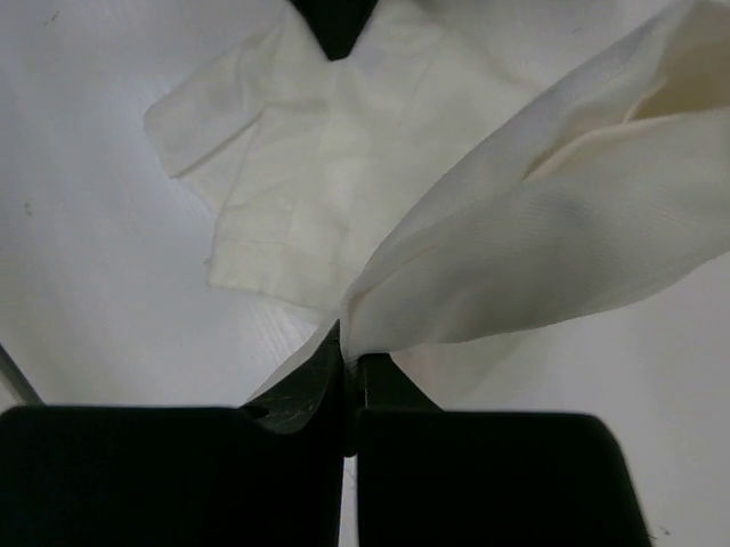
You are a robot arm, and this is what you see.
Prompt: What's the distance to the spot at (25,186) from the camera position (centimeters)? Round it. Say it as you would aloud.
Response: twenty-nine centimetres

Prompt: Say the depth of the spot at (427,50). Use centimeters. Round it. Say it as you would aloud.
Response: twenty-five centimetres

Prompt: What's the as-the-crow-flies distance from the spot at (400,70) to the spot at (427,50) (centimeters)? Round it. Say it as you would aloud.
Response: two centimetres

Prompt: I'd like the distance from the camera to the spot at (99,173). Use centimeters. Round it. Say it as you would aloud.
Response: twenty-nine centimetres

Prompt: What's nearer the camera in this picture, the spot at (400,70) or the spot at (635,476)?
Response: the spot at (400,70)

